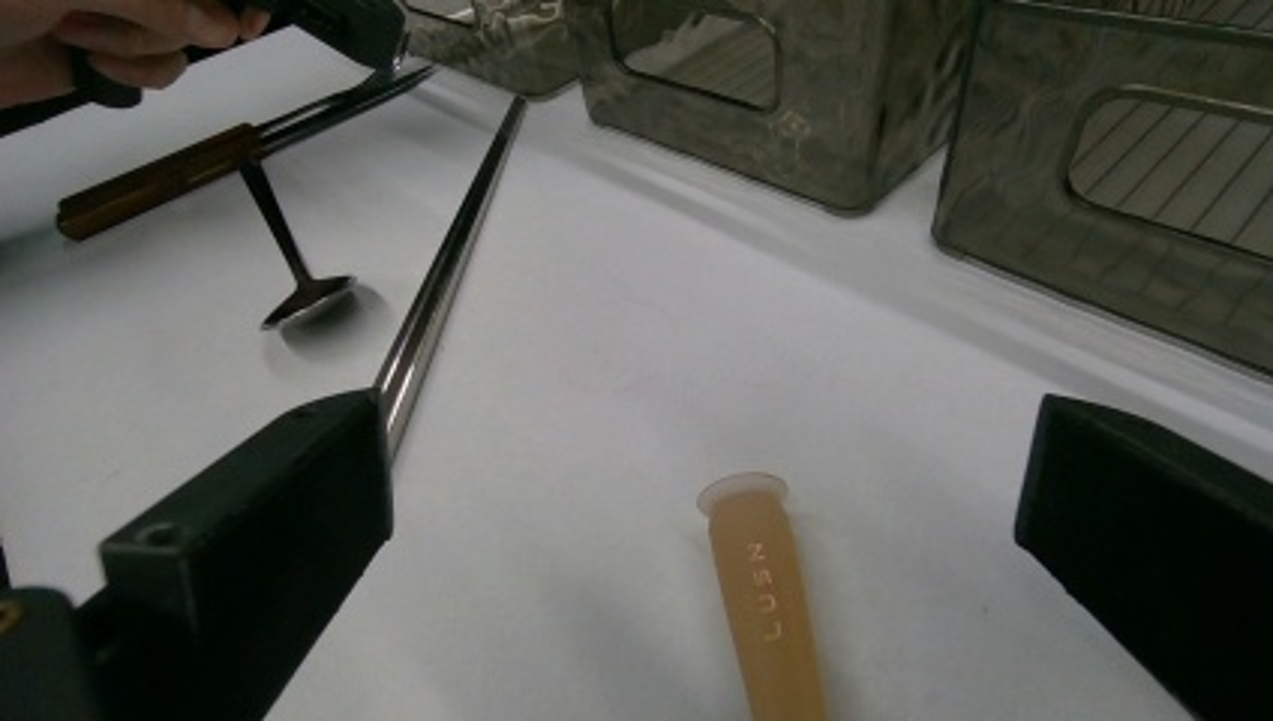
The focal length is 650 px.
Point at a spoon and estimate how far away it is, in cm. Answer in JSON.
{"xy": [316, 292], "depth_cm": 23.7}
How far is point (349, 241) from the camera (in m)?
0.274
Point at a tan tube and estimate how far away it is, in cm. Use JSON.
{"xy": [740, 503], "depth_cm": 14.9}
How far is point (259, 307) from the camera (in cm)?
25.3
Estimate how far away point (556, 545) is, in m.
0.162
